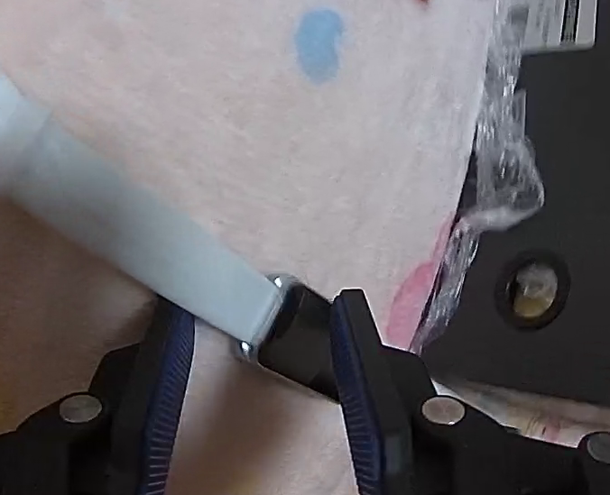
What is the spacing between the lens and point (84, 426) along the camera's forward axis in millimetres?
74

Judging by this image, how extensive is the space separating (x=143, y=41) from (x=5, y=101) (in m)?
0.033

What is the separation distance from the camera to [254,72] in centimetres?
12.7

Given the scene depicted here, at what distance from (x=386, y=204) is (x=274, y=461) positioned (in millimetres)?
81

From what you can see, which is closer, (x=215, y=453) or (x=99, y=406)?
(x=99, y=406)

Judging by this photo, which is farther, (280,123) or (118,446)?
(280,123)

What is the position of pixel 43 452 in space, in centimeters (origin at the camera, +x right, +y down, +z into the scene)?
(-3.5, 3.0, 6.8)

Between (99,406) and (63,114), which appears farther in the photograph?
(63,114)

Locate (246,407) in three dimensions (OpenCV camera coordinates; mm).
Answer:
(-14, 42, 140)

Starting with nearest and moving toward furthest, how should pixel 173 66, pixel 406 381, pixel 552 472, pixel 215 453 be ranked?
pixel 552 472 → pixel 406 381 → pixel 173 66 → pixel 215 453

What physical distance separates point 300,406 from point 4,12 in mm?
124

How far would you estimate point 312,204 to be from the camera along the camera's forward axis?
14.6 cm

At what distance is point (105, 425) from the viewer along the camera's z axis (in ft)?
0.249

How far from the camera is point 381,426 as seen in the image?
0.260ft

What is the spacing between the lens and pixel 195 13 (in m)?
0.116

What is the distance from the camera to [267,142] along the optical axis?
0.435 feet

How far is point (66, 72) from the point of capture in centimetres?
10.0

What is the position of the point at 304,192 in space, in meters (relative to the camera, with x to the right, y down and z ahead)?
(0.000, -0.014, 0.143)

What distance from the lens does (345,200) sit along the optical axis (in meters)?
0.152

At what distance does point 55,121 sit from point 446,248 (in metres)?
0.128

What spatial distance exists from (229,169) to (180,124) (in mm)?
16

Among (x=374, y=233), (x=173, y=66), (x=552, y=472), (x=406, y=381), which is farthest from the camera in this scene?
(x=374, y=233)

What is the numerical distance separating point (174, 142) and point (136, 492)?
7.5 centimetres
